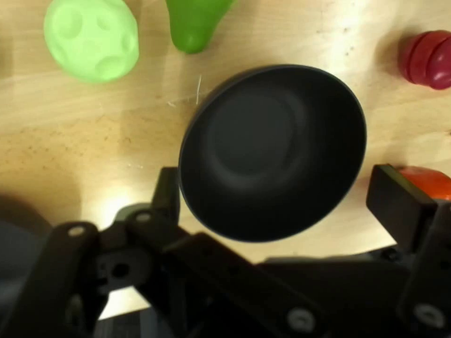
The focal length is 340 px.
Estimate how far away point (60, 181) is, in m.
0.324
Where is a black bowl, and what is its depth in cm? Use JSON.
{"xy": [271, 156], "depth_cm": 35.4}
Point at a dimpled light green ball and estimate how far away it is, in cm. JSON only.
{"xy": [89, 26], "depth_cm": 21.8}
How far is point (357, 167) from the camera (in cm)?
31.4
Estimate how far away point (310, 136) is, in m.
0.343
